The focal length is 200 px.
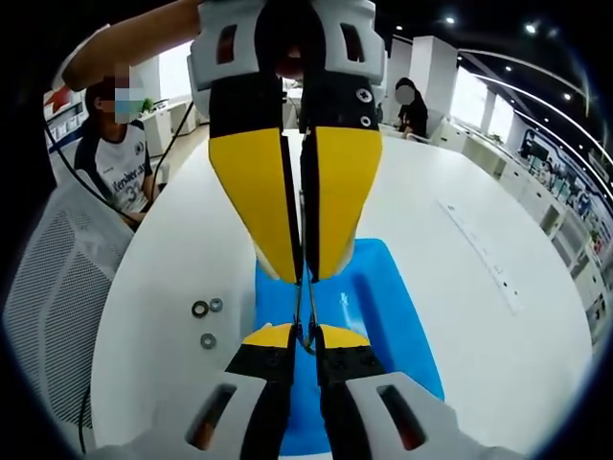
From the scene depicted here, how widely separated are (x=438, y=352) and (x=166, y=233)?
1.250 ft

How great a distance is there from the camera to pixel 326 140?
0.167 ft

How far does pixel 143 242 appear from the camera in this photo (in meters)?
0.229

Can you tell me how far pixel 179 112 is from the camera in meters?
2.760

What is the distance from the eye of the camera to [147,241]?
23.3 centimetres

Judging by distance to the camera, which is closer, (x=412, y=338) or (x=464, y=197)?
(x=412, y=338)

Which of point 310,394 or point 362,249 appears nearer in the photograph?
point 310,394

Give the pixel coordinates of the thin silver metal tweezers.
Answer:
[303,301]

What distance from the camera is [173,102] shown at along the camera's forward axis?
9.637 feet

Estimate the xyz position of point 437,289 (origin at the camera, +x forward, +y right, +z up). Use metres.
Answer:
(0.208, 0.159, -0.071)

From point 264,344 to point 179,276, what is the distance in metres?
0.180

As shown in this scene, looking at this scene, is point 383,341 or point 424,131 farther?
point 424,131

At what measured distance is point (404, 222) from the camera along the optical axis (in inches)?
11.75

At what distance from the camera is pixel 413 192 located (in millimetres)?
378

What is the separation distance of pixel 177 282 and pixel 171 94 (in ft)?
16.123

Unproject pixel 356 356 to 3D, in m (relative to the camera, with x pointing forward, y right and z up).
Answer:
(0.070, 0.020, -0.051)

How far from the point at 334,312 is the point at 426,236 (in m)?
0.199

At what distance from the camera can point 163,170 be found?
80.4 cm
